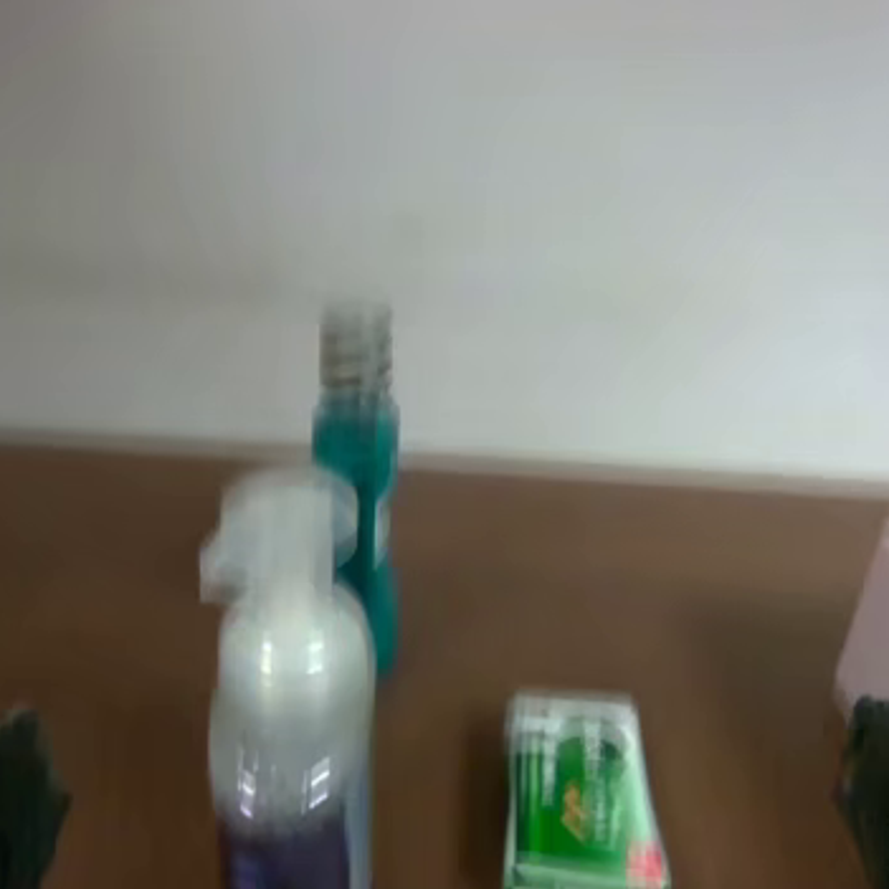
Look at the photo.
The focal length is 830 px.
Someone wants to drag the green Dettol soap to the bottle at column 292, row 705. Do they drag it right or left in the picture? Left.
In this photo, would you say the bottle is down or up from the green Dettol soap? Up.
